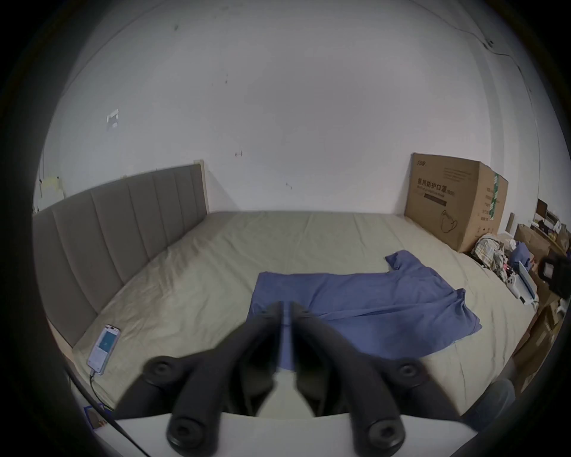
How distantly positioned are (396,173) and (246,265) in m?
1.192

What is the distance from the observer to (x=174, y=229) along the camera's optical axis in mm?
735

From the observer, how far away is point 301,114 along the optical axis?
0.914m

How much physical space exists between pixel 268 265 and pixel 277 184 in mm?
684

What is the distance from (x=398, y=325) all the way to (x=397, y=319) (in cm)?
1.7

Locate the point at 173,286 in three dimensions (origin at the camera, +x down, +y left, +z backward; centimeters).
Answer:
(18.0, 35.1, -43.4)

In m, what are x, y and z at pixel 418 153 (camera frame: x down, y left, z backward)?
(-0.585, -1.022, -0.947)

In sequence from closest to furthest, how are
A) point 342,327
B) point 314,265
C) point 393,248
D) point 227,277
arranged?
point 342,327 < point 227,277 < point 314,265 < point 393,248

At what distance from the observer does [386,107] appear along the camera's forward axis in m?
0.836

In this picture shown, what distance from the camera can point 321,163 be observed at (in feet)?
3.410

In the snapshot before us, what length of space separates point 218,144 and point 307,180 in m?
0.659

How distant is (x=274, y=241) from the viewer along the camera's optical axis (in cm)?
73.3

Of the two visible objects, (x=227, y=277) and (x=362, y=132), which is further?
(x=362, y=132)

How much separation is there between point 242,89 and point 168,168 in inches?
27.83

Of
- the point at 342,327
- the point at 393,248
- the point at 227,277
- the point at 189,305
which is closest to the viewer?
the point at 342,327

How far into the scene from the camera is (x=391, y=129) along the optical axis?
902mm

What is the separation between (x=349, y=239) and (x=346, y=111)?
0.836 metres

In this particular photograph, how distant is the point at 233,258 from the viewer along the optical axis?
1.965 ft

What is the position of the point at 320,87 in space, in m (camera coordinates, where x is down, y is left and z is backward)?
(-0.917, -0.225, -0.827)

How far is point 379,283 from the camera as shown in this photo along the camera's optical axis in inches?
18.18

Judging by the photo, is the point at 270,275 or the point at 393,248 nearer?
the point at 270,275

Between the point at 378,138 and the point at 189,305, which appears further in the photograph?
the point at 378,138

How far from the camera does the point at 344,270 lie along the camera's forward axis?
1.758 feet
